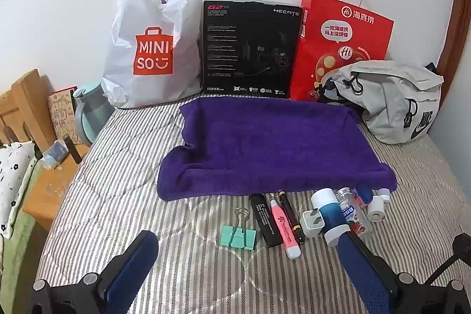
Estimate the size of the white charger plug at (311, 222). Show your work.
Physical span ≈ 3.6 cm
Edge pixels: (307, 210), (317, 236)
Span in pixels = √((317 − 307)² + (236 − 210)²) = 28 px
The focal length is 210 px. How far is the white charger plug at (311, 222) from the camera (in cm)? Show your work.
Distance from the camera = focal length × physical span ÷ span in pixels = 210 × 3.6 ÷ 28 = 27.0 cm
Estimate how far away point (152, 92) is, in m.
0.416
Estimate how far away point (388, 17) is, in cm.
39.4
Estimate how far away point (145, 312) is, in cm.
18.5
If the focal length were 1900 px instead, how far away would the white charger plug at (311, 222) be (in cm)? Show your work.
Distance from the camera = focal length × physical span ÷ span in pixels = 1900 × 3.6 ÷ 28 = 244.3 cm
